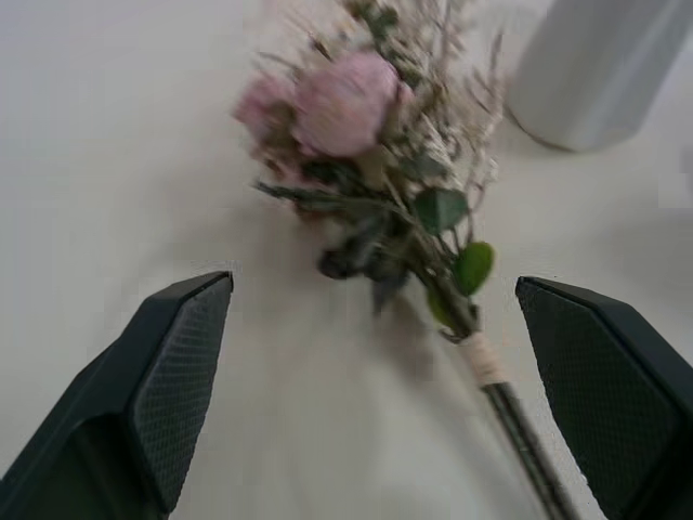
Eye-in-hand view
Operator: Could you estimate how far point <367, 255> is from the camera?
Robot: 17 centimeters
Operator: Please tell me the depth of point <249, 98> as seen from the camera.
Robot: 20 centimeters
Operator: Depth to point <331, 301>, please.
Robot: 20 centimeters
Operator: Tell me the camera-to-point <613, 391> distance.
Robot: 7 centimeters
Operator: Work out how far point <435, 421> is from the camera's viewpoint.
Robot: 17 centimeters
